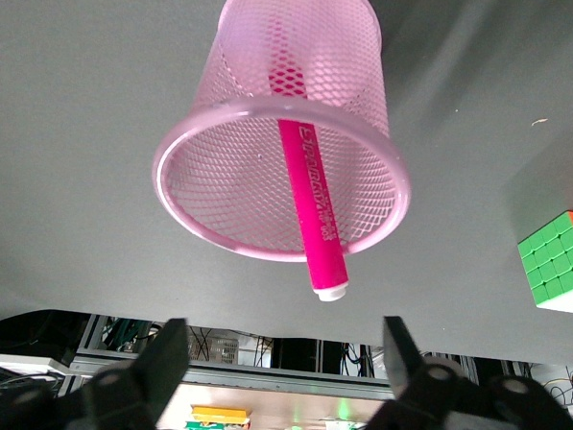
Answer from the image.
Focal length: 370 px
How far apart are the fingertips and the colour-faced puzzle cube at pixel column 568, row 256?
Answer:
about 24.2 cm
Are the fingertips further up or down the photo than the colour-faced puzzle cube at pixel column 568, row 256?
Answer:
down
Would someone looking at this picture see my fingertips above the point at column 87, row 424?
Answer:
yes
